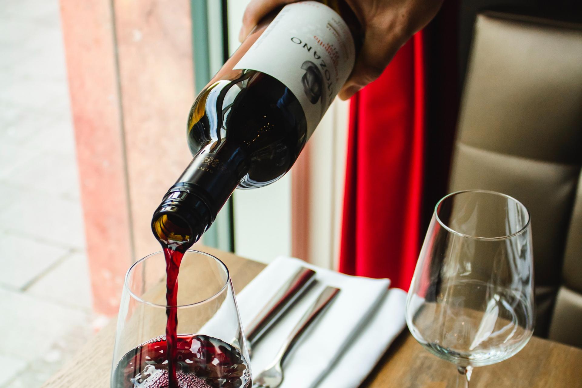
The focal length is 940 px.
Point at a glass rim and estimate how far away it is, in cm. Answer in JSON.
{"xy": [178, 306], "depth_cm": 59.9}
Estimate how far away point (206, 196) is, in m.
0.60
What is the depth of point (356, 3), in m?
0.80
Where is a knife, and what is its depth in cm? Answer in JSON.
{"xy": [279, 304], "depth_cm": 84.3}
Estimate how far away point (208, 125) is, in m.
0.71
